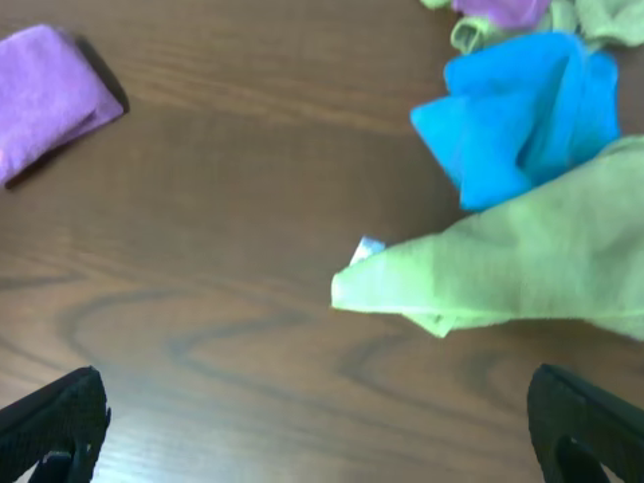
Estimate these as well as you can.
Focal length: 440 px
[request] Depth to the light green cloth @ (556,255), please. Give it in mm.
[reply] 315 millimeters
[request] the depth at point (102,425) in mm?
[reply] 95 millimeters
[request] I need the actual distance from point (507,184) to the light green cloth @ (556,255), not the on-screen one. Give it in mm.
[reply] 61 millimeters
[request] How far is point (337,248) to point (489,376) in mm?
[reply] 156 millimeters
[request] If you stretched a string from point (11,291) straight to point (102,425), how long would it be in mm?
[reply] 347 millimeters
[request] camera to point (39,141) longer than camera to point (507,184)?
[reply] Yes
